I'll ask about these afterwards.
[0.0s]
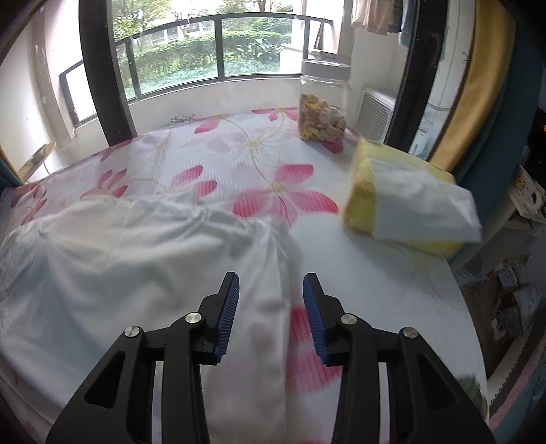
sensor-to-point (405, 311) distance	125 millimeters
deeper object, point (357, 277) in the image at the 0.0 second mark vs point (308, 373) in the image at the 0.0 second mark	Point (357, 277) in the image at the 0.0 second mark
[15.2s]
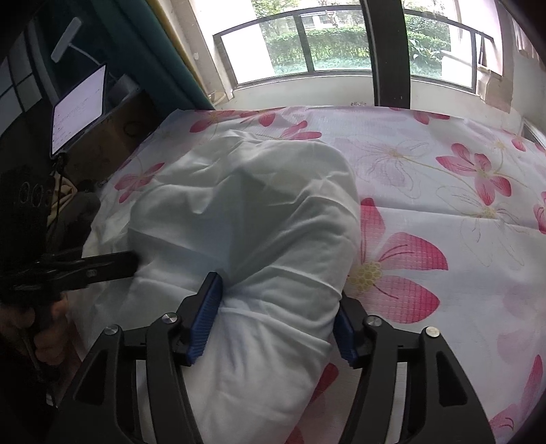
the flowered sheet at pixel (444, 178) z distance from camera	146 millimeters
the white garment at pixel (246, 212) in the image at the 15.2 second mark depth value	110 millimeters
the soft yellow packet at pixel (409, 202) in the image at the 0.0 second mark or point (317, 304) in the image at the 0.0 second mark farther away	The soft yellow packet at pixel (409, 202) in the image at the 0.0 second mark
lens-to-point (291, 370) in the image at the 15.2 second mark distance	77 millimeters
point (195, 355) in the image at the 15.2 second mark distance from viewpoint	67 millimeters
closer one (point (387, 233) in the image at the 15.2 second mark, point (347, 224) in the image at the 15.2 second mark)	Point (347, 224) in the image at the 15.2 second mark
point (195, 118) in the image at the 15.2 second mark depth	375 millimeters
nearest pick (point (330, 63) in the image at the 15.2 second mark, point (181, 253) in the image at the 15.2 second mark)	Point (181, 253) in the image at the 15.2 second mark
